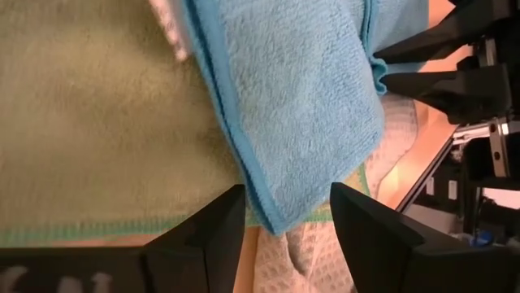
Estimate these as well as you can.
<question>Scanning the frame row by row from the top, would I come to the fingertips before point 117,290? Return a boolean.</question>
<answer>True</answer>
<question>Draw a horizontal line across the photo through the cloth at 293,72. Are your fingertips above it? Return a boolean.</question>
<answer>False</answer>
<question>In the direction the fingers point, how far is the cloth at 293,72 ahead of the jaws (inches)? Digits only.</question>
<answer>0.9</answer>
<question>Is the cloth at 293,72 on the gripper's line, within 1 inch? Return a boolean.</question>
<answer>False</answer>
